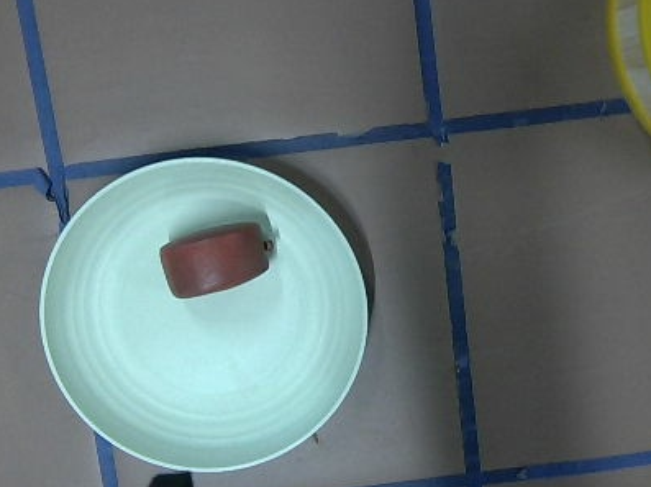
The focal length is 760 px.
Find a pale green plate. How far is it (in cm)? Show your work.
Location: (215, 382)
Edges: (89, 200), (317, 429)
Size in the image = sqrt((317 - 89)**2 + (429 - 200)**2) = 323 px
Actual size ~ 20.1 cm
Depth = focal length * actual size / size in the image = 760 * 20.1 / 323 = 47.3 cm
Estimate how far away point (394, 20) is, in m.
0.473
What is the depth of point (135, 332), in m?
0.492
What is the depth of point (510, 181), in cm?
48.9
